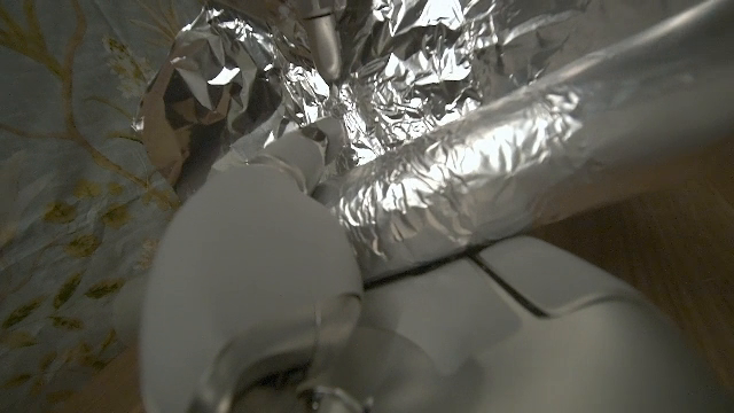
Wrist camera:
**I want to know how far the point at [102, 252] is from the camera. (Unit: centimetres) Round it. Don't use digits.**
thirty-six centimetres

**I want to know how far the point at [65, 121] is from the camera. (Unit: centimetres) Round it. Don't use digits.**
thirty-three centimetres

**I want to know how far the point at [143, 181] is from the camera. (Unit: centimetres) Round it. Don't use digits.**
forty centimetres

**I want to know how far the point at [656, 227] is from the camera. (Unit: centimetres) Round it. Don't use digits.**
nineteen centimetres

